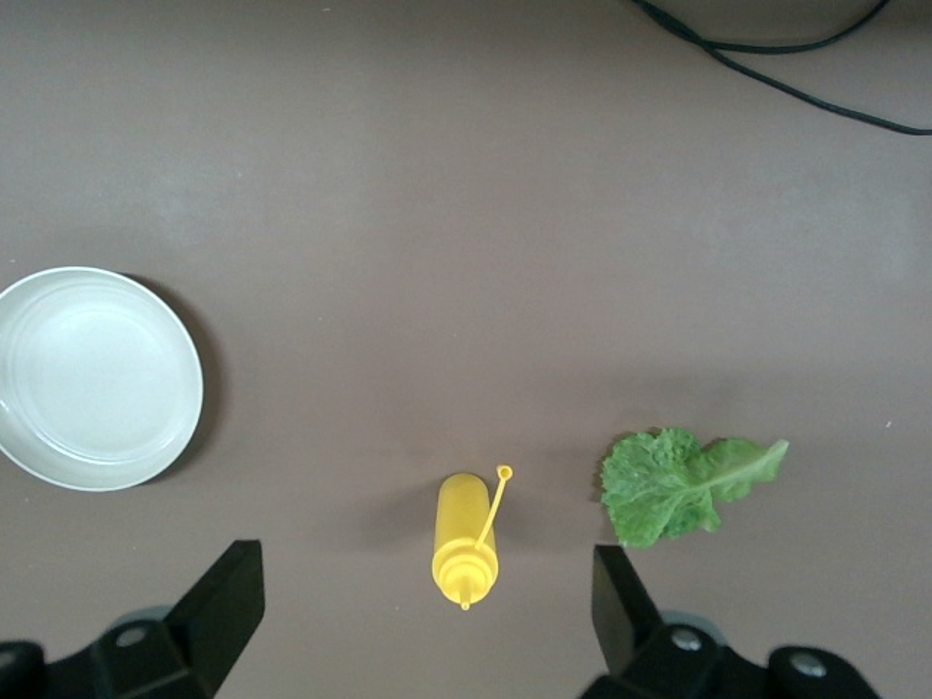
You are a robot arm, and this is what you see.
Q1. Looking at the wrist camera feed, what's the up/down separation between the yellow squeeze bottle and the gripper's pointing line?
A1. 4.6 in down

Q2. The lettuce leaf, relative to the gripper: left side or right side?
A2. right

Q3. Give the lateral move that would center the gripper on the yellow squeeze bottle.
A3. 0.3 in right

